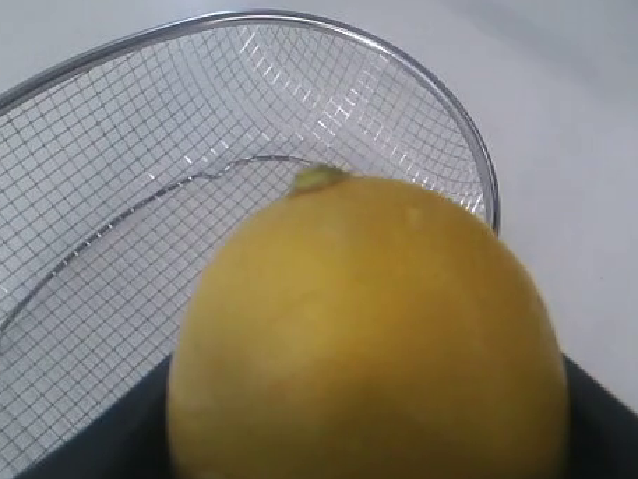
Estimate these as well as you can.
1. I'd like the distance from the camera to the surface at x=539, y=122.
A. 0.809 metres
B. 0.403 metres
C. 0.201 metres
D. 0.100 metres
B
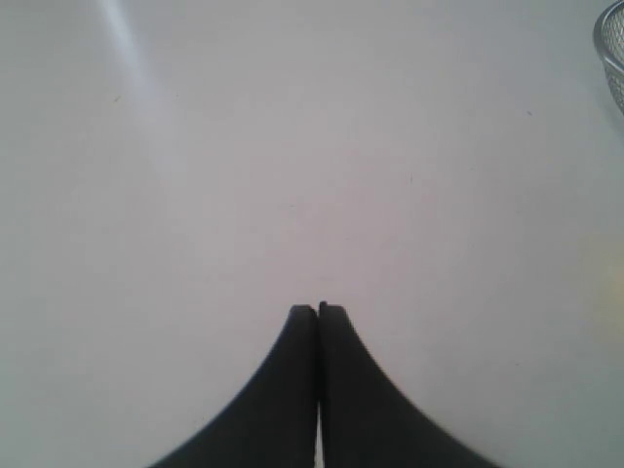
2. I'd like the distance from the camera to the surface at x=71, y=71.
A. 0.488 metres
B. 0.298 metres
A
